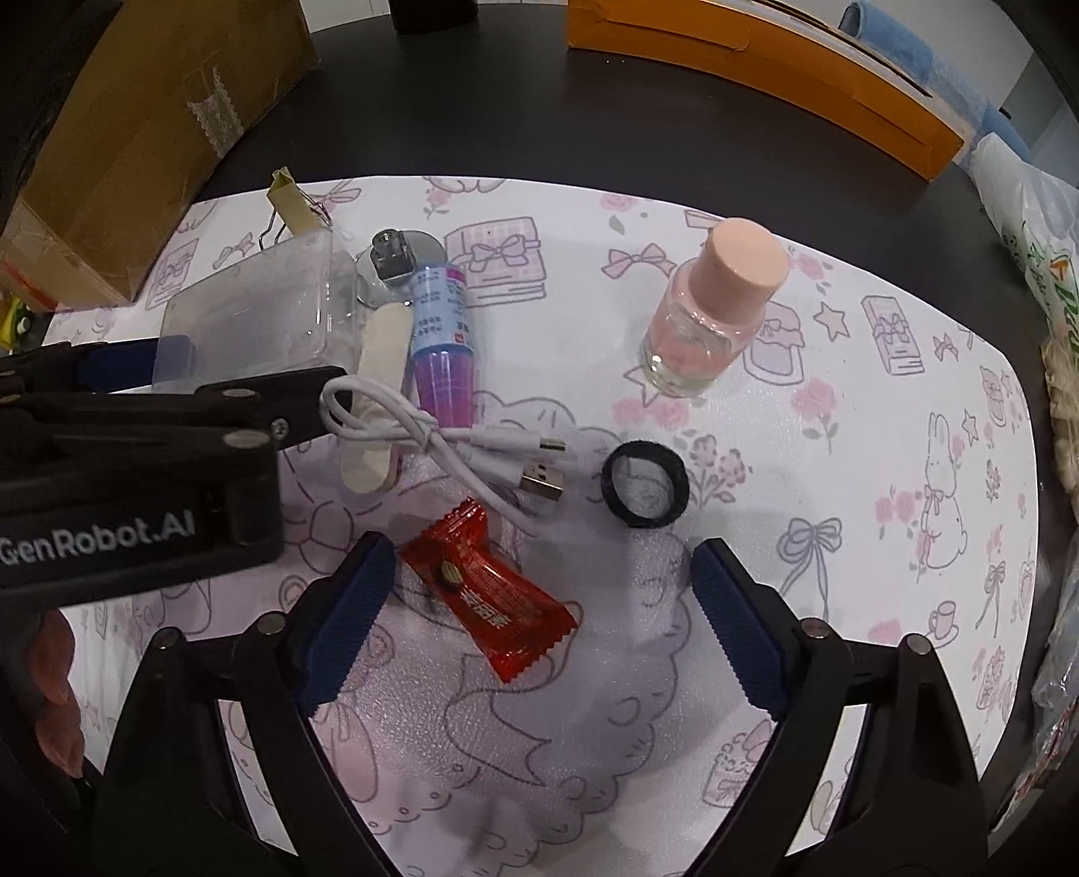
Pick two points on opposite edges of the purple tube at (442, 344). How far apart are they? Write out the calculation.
Physical size ≈ 1.8 cm
Endpoints: (411, 346), (470, 344)
Size in pixels = sqrt((470 - 411)^2 + (346 - 344)^2) = 59 px
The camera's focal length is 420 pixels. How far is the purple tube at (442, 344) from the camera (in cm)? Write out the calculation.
Distance from the camera = focal length * physical size / size in pixels = 420 * 1.8 / 59 = 12.8 cm
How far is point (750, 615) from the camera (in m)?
0.075
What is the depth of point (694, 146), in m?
0.172
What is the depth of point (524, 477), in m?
0.109
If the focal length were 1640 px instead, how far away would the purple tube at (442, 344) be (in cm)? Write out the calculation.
Distance from the camera = focal length * physical size / size in pixels = 1640 * 1.8 / 59 = 50.0 cm
